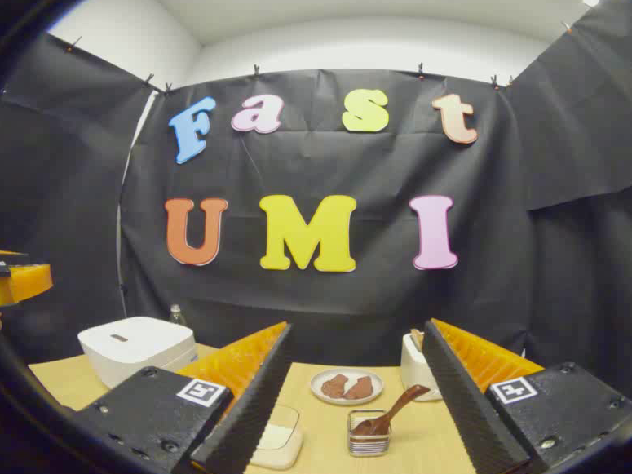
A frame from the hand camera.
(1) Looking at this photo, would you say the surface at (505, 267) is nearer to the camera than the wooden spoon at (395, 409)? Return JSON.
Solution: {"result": false}
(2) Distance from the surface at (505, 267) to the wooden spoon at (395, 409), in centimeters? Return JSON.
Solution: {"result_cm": 75.8}
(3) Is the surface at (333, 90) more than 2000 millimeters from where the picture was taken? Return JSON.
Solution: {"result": false}
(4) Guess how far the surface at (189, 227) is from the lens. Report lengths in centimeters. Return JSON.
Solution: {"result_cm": 98.8}
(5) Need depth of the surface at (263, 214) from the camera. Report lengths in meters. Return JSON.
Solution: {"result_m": 0.960}
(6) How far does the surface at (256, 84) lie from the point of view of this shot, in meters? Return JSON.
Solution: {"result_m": 1.032}
